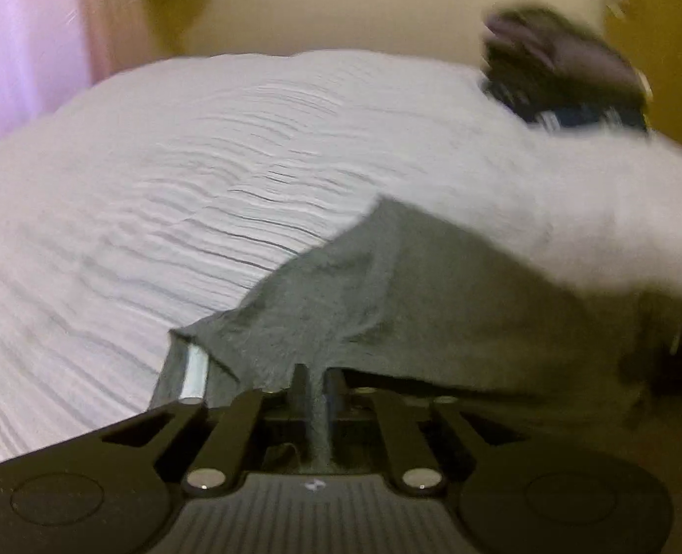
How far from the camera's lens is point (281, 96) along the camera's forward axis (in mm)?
454

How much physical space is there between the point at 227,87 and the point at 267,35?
114.9 centimetres

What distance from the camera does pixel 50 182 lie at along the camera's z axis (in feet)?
0.922

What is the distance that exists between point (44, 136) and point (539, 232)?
2.131 ft

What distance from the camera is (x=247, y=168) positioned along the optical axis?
29.0 cm

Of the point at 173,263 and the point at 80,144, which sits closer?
the point at 173,263

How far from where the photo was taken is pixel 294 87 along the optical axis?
49.1 centimetres

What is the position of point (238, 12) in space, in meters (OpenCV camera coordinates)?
(-0.440, -1.193, 1.283)

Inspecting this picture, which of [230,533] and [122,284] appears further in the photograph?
[122,284]

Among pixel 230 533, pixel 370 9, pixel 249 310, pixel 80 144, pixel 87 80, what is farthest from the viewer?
pixel 370 9

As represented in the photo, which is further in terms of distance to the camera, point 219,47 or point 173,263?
point 219,47

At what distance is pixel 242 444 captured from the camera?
7.0 cm

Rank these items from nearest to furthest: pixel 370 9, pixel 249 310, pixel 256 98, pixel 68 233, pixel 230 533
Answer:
1. pixel 230 533
2. pixel 249 310
3. pixel 68 233
4. pixel 256 98
5. pixel 370 9

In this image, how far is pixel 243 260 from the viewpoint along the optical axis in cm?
20.2

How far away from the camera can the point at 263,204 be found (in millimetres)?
247

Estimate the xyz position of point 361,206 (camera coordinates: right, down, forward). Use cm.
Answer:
(1.5, -4.9, 25.4)

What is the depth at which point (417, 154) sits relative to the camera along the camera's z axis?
0.331 m

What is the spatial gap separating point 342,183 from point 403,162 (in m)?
0.074

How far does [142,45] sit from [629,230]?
1576mm

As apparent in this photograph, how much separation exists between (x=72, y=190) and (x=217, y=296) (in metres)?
0.223

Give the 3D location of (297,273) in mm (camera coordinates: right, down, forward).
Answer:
(-23, -2, 196)

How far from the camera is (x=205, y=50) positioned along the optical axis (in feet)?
4.655

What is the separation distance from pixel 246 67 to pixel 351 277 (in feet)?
1.953
